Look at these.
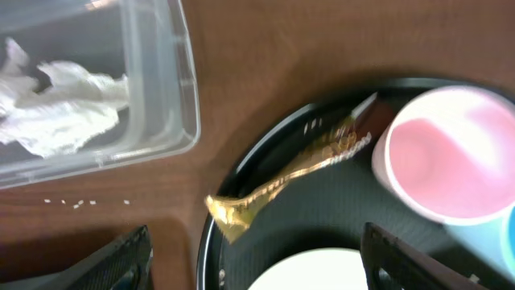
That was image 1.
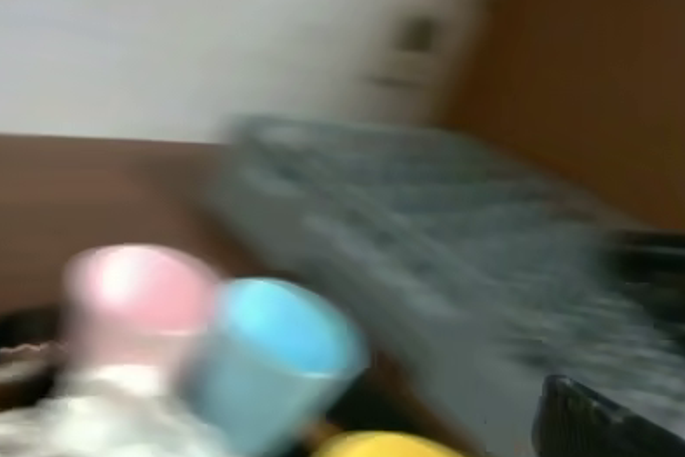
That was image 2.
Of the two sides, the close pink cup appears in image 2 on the left.
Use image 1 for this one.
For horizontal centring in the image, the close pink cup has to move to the left.
